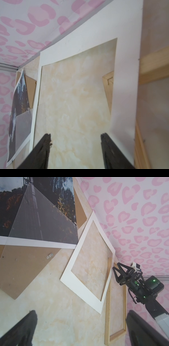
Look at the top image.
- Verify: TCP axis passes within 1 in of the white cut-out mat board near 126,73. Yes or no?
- no
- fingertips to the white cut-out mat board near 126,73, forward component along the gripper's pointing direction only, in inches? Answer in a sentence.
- Projected onto the approach axis, the distance from the fingertips to the white cut-out mat board near 126,73 comes to 1.2 in.
